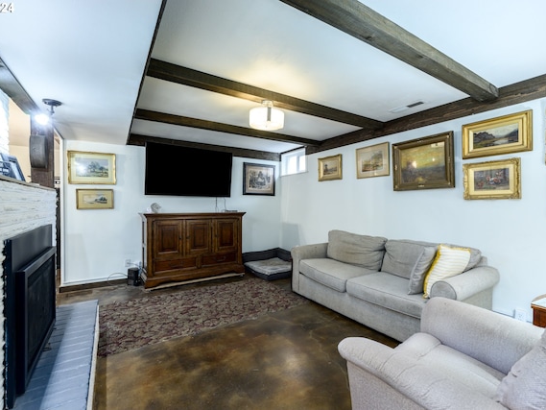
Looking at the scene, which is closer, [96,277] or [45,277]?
[45,277]

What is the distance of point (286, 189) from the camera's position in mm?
5538

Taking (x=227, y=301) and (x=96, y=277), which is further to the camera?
(x=96, y=277)

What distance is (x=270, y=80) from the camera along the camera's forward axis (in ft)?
7.79

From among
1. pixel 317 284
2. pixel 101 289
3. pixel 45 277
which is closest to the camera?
pixel 45 277

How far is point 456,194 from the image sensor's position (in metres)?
2.89

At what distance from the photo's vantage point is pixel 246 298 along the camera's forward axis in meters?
3.51

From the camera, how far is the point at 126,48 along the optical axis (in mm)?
1560

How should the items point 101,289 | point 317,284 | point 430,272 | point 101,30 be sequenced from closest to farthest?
point 101,30, point 430,272, point 317,284, point 101,289

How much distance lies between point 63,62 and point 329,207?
3.72 m

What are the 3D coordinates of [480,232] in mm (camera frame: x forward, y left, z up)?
(2688, -2123, -285)

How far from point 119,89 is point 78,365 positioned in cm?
192

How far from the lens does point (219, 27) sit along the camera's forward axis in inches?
65.9

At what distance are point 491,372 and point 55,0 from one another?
264 centimetres

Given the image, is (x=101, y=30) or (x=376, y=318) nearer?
(x=101, y=30)

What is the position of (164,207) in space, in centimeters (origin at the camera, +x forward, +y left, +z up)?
(454, 182, -5)

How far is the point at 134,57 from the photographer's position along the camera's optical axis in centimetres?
166

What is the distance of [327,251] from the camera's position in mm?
3876

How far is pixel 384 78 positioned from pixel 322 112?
0.81 m

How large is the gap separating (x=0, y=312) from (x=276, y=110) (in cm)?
237

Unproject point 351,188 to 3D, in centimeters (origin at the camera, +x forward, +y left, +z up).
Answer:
(410, -122, 25)

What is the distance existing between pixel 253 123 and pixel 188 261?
2492mm

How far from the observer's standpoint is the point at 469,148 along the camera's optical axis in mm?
2743
